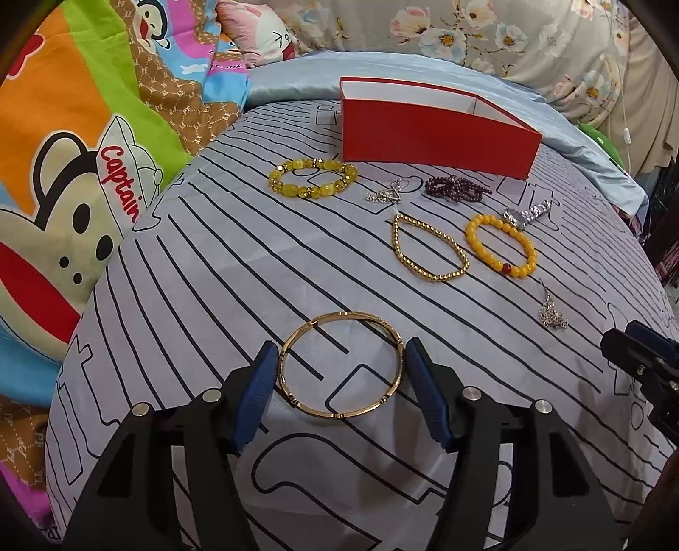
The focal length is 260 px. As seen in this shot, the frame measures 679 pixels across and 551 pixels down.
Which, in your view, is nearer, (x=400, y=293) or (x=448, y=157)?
(x=400, y=293)

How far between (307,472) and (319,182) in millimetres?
211

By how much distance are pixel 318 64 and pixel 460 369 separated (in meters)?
0.854

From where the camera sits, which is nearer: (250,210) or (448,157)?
(250,210)

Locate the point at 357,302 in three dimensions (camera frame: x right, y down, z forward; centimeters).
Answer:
(1.0, 1.5, 14.4)

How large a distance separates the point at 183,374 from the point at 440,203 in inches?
8.73

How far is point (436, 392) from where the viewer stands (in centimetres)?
7.6

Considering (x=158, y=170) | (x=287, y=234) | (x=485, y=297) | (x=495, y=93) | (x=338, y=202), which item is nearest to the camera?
(x=485, y=297)

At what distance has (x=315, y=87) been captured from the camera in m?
0.385

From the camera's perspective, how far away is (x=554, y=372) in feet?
0.359

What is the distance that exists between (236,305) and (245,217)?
78 millimetres

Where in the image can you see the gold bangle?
(341,365)

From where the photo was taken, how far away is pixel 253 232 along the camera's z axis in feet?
0.580

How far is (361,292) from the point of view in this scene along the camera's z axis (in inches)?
5.85

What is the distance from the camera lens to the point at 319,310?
0.141 metres

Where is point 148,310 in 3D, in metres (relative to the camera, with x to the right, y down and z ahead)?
(-0.123, 0.022, 0.134)

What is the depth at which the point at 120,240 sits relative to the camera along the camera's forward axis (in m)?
0.181

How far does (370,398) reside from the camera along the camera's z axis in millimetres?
111
